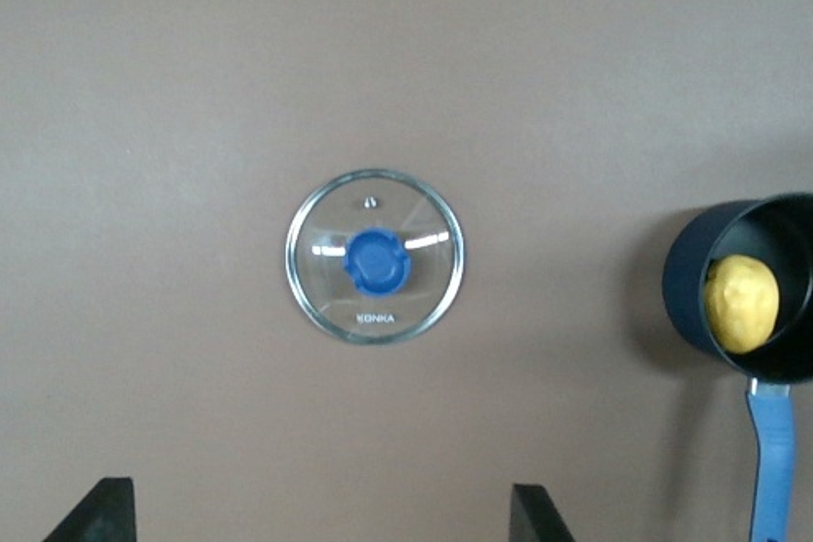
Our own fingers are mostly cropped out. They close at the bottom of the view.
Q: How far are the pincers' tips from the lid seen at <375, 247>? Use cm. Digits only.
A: 41.3
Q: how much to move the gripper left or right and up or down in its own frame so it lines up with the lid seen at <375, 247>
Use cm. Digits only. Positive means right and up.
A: (2.0, 5.5)
